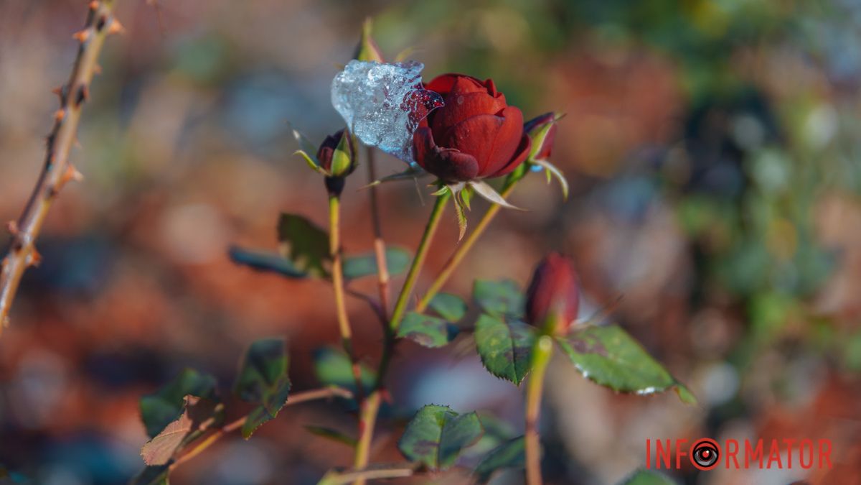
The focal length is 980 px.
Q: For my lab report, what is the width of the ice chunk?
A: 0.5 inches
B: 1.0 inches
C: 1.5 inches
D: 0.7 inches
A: C
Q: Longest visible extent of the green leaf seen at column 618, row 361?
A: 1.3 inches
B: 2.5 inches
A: B
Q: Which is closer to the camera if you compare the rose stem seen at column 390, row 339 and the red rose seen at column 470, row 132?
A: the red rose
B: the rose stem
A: A
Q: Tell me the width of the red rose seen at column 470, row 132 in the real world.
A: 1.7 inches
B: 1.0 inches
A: A
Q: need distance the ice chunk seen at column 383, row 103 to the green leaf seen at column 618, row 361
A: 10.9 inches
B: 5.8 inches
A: B
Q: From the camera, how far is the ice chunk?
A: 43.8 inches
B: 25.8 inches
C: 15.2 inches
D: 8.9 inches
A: C
